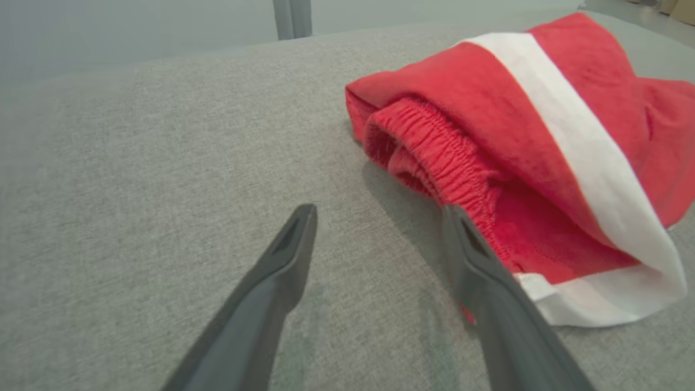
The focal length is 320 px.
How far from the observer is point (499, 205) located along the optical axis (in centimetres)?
13.2

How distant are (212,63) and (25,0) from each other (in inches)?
14.63

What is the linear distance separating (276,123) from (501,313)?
17.7cm

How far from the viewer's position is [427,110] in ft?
0.407

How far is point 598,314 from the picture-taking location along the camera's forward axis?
11.7cm

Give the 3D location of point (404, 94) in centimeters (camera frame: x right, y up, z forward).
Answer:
(2.5, 4.3, 13.4)

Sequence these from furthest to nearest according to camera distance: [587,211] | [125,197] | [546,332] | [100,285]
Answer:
[125,197], [100,285], [587,211], [546,332]

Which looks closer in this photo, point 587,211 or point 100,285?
point 587,211

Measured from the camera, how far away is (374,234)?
0.151 meters

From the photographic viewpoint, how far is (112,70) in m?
0.270

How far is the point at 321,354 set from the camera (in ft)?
0.383

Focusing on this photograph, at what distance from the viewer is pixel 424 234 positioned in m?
0.150

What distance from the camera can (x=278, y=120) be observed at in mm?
209

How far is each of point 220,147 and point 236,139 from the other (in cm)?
1.1

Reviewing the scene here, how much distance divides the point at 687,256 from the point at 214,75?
331 millimetres

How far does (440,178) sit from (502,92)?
0.041 meters

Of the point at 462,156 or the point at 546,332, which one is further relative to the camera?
the point at 462,156

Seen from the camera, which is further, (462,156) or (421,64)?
(421,64)

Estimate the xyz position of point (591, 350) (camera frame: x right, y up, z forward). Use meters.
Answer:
(0.099, -0.064, 0.119)

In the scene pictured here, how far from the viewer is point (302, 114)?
0.706 ft

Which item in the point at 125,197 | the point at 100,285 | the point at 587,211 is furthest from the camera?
the point at 125,197

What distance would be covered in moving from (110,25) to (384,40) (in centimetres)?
43.2

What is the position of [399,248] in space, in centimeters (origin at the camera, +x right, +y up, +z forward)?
(2.4, -2.4, 14.6)
